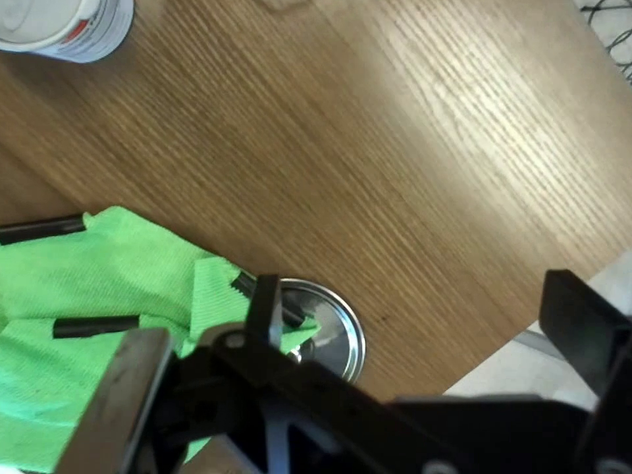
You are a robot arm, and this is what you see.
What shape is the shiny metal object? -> Round, like a disc
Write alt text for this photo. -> A robot gripper hovers over a wooden table holding a bright green cloth, a shiny metal lid-like object and a white container.
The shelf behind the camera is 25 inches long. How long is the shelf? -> 25 inches
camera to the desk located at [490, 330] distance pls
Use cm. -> 30.5
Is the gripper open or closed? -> Open
